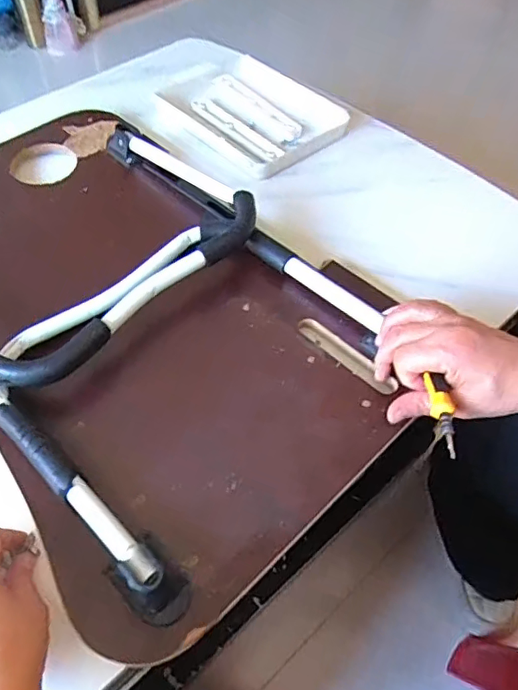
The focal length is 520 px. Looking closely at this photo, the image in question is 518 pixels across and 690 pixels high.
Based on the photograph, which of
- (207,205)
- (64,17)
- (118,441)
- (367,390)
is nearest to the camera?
(118,441)

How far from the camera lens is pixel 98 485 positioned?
39.3 centimetres

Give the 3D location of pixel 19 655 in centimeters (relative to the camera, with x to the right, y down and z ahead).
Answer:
(-13.5, 17.5, 27.3)

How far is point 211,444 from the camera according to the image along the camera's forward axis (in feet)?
1.384

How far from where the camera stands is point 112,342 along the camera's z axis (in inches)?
18.91

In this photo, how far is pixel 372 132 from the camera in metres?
0.713

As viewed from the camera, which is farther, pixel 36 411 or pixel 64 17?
pixel 64 17

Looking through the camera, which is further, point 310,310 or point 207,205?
point 207,205

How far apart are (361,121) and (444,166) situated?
146 mm

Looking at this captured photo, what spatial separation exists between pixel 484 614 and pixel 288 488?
540 millimetres

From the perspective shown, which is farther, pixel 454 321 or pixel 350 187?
pixel 350 187

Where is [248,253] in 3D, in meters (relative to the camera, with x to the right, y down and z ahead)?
(-0.012, -0.096, 0.552)

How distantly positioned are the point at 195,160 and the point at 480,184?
1.188 feet

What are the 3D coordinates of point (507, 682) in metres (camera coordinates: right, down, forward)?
(0.305, 0.417, 0.649)

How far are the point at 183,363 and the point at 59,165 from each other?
0.350m

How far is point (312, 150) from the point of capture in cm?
68.8

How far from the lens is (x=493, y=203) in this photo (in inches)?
25.02

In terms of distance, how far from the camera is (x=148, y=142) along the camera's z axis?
0.624m

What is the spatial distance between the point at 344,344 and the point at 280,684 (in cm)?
53.3

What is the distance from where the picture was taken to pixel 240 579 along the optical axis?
0.358 metres

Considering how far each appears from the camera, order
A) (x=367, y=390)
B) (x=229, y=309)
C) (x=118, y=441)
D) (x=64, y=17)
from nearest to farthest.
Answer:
(x=118, y=441) → (x=367, y=390) → (x=229, y=309) → (x=64, y=17)

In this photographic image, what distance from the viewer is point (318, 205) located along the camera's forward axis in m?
0.620

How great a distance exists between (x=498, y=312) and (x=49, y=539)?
0.500 m
